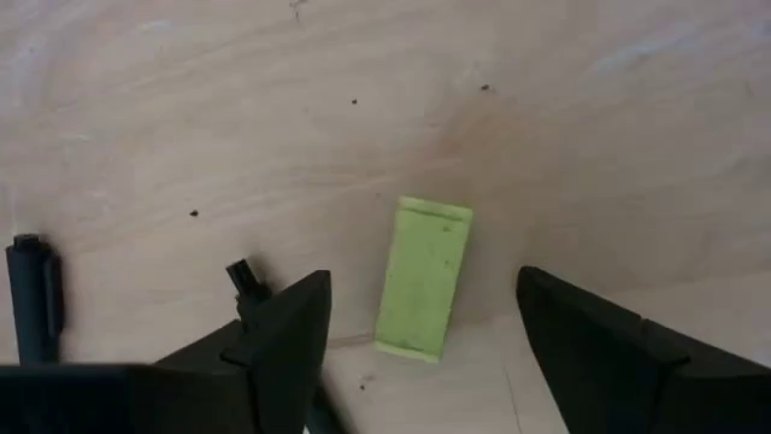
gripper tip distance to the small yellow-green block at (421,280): 2 millimetres
